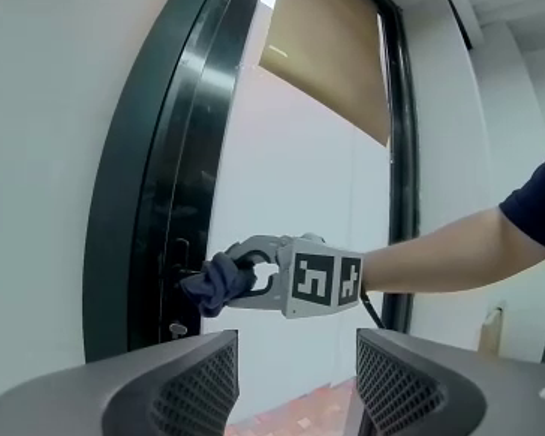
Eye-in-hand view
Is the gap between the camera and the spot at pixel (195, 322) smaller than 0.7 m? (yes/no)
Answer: yes
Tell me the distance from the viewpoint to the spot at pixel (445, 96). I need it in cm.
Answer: 76.5 cm
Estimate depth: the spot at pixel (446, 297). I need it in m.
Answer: 0.671 m
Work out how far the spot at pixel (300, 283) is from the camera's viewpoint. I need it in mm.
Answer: 220 mm
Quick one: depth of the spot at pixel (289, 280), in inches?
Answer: 9.0 in
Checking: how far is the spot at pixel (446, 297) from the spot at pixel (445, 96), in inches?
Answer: 33.6 in
